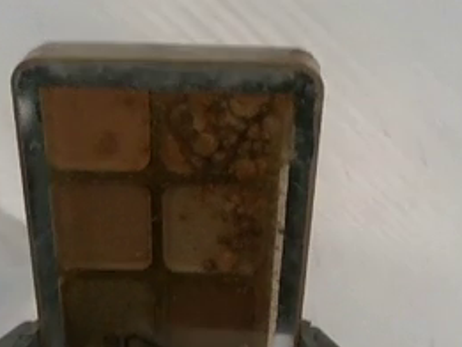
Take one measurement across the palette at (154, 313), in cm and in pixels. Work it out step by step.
Physical size ~ 4.9 cm
Opposite edges: (40, 311), (298, 317)
Size in the image = sqrt((298 - 40)**2 + (317 - 311)**2) = 258 px
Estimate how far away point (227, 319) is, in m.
0.131
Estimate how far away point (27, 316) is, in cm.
24.1
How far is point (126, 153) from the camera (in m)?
0.117
